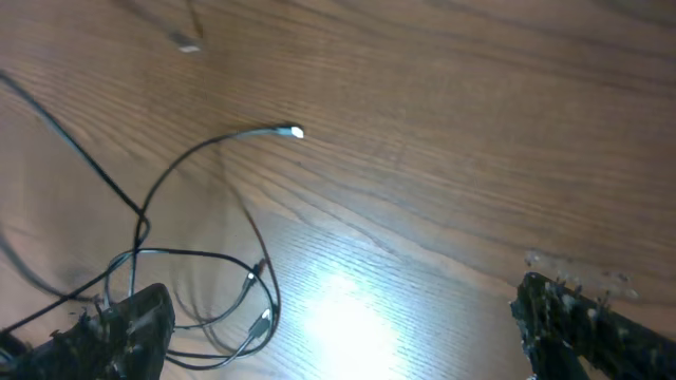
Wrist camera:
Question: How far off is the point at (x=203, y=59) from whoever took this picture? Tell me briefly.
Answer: Roughly 40 centimetres.

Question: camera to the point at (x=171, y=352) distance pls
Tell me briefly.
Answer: That's 45 centimetres.

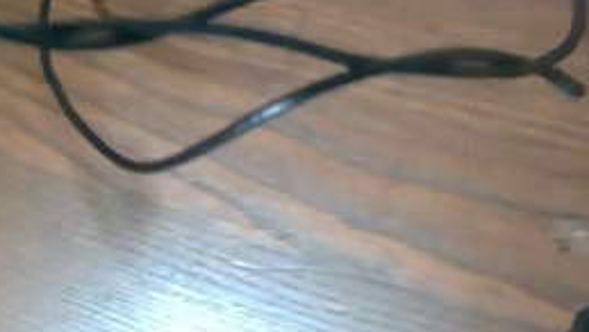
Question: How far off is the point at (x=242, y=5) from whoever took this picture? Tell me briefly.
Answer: Roughly 35 centimetres.

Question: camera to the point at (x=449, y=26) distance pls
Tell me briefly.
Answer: That's 33 centimetres.

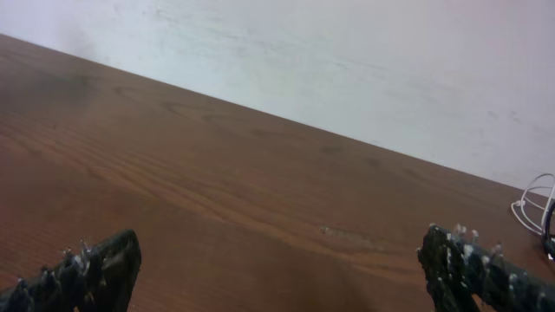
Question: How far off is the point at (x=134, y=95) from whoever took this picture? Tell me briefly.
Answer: Roughly 57 centimetres.

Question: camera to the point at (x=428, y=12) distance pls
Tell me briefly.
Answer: That's 48 centimetres.

